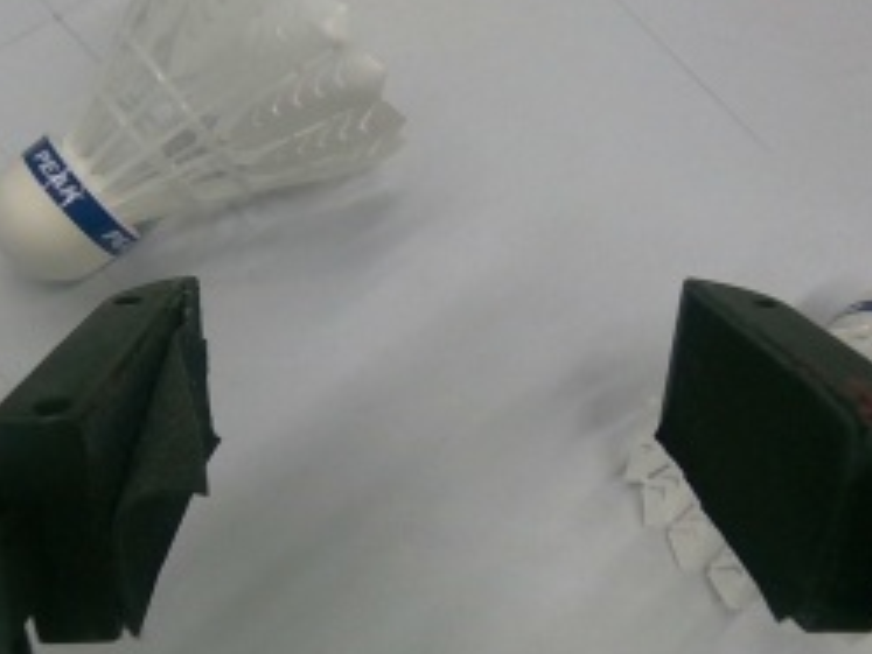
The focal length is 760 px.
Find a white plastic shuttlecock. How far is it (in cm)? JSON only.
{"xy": [239, 110], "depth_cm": 13.7}
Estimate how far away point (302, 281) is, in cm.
17.2
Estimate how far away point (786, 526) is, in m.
0.087
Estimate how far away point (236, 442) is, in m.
0.161
